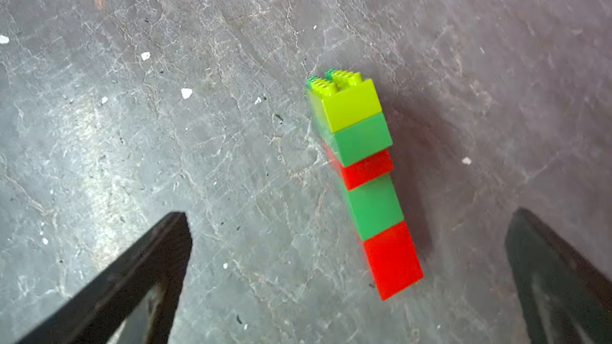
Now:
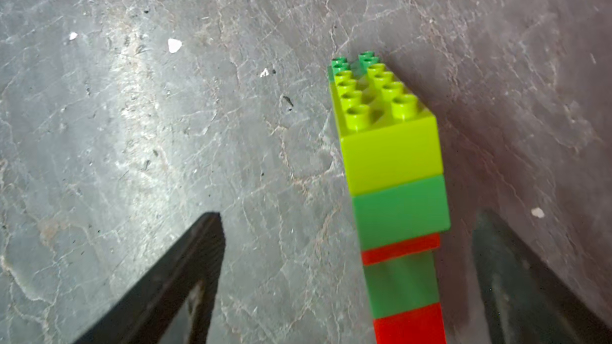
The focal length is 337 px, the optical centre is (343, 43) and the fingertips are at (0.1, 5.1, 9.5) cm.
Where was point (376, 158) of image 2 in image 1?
[341, 109]
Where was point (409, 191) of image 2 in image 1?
[365, 125]
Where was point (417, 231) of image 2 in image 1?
[374, 149]
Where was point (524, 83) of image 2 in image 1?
[441, 74]
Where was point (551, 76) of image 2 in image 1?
[458, 66]
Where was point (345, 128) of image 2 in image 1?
[323, 98]
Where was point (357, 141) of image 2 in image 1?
[328, 101]
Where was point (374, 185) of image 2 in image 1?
[344, 125]
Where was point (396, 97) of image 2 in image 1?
[349, 75]
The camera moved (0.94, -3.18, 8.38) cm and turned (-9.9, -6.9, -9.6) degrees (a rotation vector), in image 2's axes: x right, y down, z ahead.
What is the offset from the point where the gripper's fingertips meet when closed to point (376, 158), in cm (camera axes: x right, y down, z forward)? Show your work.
Same point in image 1: (341, 109)
Lens distortion: small
Without the rotation = (341, 109) rotated by (9.9, 6.9, 9.6) degrees = (375, 52)
Shift in y = 52 - 158 = -106 px
Pixels from centre = 52 - 43 = 9 px
Depth = (focal length * move down - pixels from centre * move ahead) / shift = (337 * (-3.18) - 9 * 8.38) / (-106) = (-1071.66 - 75.42) / (-106) = -1147.08 / (-106) = 10.8 cm
Right of the camera: about 1.1 cm
Down from the camera: about 3.5 cm
Offset = (right, down, depth) - fingertips = (1.1, 3.5, 10.8) - (0.1, 5.1, 9.5) = (1.0, -1.6, 1.3) cm
If I closed now, would that point be between the fingertips? no
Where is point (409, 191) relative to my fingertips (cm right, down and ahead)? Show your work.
Same point in image 1: (365, 125)
Lens distortion: small
Without the rotation = (365, 125) rotated by (9.9, 6.9, 9.6) degrees = (396, 72)
Shift in y = 72 - 191 = -119 px
Pixels from centre = 72 - 43 = 29 px
Depth = (focal length * move down - pixels from centre * move ahead) / shift = (337 * (-3.18) - 29 * 8.38) / (-119) = (-1071.66 - 243.02) / (-119) = -1314.68 / (-119) = 11.0 cm
Right of the camera: about 2.2 cm
Down from the camera: about 4.5 cm
Offset = (right, down, depth) - fingertips = (2.2, 4.5, 11.0) - (0.1, 5.1, 9.5) = (2.1, -0.6, 1.5) cm
If I closed now, would that point be between the fingertips? no
